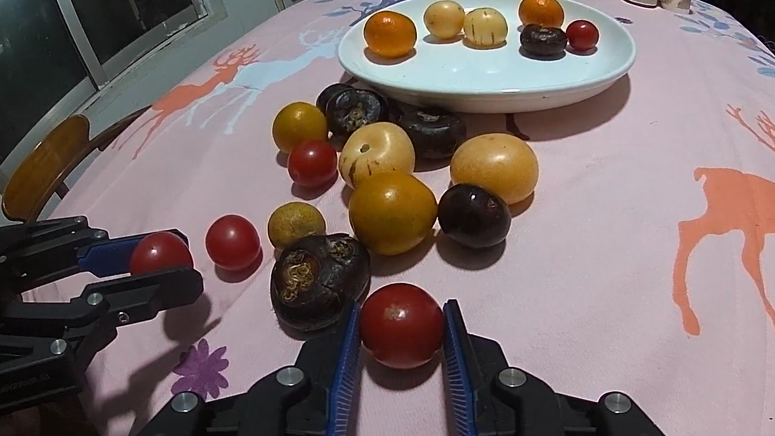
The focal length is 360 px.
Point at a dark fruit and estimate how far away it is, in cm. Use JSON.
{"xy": [475, 216], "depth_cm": 14.2}
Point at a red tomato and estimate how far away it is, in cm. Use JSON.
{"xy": [401, 323], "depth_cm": 10.7}
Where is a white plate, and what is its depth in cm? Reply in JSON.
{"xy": [456, 76], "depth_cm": 26.3}
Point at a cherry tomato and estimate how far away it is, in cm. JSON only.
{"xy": [232, 240], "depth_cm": 16.3}
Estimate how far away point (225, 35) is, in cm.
122.3
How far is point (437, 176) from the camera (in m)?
0.195
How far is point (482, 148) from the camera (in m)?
0.164
